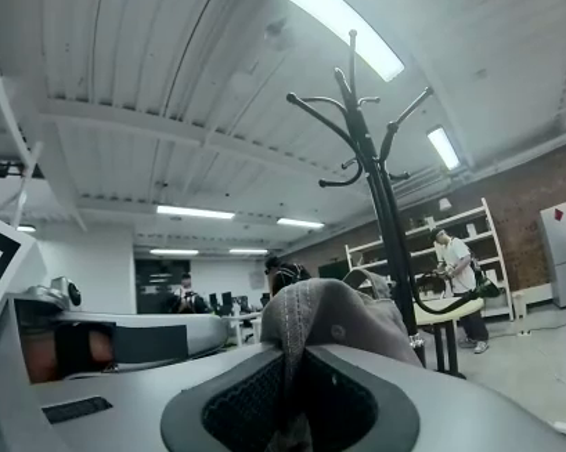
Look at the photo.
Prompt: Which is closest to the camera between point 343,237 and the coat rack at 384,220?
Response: the coat rack at 384,220

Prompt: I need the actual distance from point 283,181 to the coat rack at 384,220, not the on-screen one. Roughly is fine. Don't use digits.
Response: three hundred three centimetres

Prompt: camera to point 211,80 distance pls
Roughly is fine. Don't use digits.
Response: one hundred fifty-nine centimetres

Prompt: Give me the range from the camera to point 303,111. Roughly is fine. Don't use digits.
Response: two hundred five centimetres

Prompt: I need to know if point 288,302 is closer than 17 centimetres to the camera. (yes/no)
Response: yes

